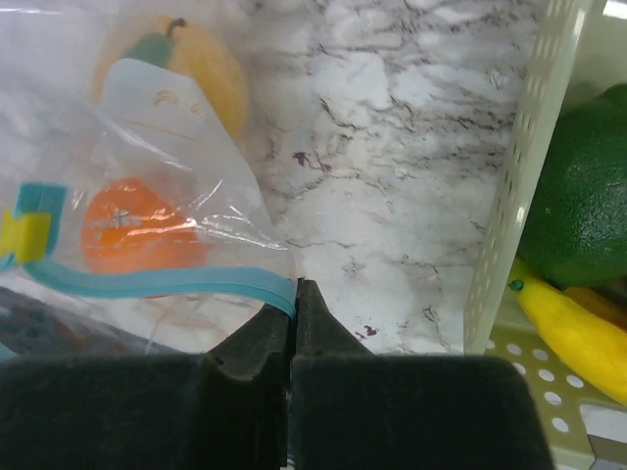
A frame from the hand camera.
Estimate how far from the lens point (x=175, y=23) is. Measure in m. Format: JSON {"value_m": 0.218}
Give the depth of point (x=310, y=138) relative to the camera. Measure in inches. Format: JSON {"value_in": 9.2}
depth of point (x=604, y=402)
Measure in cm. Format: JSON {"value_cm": 20.0}
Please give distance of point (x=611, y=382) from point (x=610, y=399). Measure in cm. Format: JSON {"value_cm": 4.3}
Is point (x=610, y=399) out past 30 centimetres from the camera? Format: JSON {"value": false}
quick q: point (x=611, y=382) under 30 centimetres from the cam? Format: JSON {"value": true}
